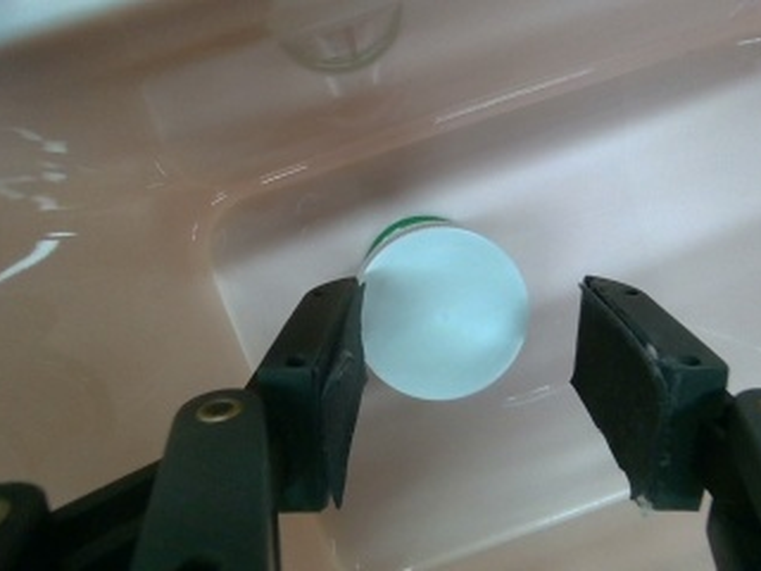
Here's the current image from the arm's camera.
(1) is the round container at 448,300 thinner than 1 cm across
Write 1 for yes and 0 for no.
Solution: 0
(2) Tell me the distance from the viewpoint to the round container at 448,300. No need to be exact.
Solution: 9 cm
